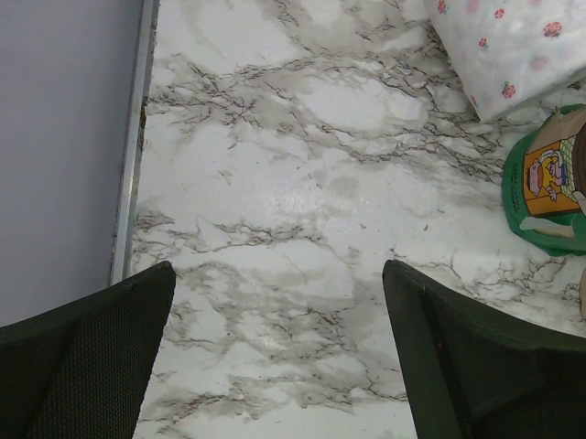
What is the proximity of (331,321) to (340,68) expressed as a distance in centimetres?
23.4

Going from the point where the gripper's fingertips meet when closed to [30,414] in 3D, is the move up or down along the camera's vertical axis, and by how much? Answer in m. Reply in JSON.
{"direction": "down", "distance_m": 0.018}

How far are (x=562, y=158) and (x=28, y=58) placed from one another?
14.91 inches

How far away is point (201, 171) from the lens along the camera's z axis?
34.2 cm

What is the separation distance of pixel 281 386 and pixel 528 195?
0.853 ft

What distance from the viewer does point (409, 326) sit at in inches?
4.66

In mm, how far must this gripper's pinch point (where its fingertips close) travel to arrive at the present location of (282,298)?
187

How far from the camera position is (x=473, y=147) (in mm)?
318

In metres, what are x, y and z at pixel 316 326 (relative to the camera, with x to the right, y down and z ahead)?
(0.018, 0.092, 0.325)

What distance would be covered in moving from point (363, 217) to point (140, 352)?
9.52 inches

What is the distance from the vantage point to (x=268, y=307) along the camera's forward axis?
33.0cm

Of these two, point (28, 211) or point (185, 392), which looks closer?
point (28, 211)

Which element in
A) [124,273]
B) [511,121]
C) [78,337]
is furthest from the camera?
[124,273]

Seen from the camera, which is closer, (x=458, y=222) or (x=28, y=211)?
(x=28, y=211)

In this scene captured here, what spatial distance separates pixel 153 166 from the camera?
0.35 meters

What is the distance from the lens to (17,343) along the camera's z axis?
68mm

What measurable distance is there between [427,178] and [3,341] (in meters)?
0.31

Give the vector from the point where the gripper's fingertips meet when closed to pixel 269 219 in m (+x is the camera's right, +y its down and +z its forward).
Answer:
(-0.018, -0.023, 0.184)

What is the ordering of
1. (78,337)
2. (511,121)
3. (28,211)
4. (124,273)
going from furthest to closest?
(124,273) > (511,121) > (28,211) > (78,337)

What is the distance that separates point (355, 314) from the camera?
32.2 cm

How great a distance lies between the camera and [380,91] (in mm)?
329

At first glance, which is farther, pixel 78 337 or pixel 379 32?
pixel 379 32

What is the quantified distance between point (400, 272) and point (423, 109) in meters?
0.24

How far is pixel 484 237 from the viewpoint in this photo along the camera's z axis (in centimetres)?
31.3

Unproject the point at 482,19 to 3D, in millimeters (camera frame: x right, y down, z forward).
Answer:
(129, -141, 245)

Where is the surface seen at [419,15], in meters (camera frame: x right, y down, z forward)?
(0.114, -0.193, 0.328)

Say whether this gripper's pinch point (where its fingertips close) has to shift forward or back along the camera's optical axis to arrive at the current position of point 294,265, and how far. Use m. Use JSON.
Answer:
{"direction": "forward", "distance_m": 0.180}
